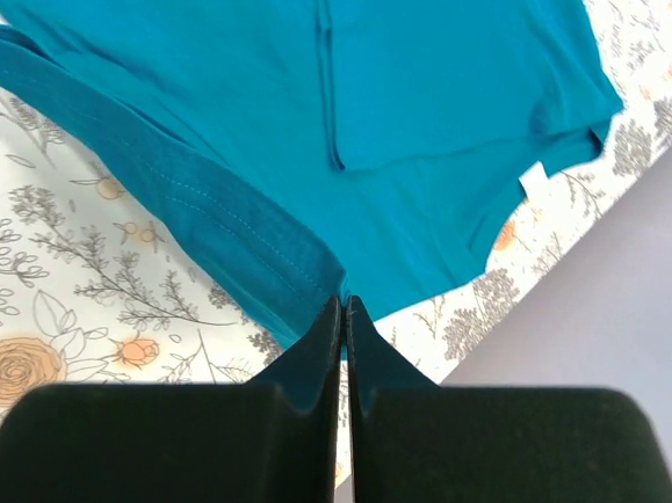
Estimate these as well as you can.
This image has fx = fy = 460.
Question: Need the farther of pixel (42, 160) and pixel (167, 364) from the camera.
Answer: pixel (167, 364)

Question: Range to the hem at (245, 255)?
Answer: ~16.1 cm

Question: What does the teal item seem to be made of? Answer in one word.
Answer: Fabric

Question: Quick one: depth of the shirt at (441, 138)?
Answer: ~30.6 cm

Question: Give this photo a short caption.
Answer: Gripper over a teal garment

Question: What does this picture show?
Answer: A black gripper is over a teal garment lying on a white surface with a floral pattern.

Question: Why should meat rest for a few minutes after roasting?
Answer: Resting helps the meat hold on to its juices when it is cut.

Question: Can you tell how far pixel (131, 103) is from the camera?
Answer: ~21.8 cm

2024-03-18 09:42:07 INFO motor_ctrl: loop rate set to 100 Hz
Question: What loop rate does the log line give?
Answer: 100 Hz

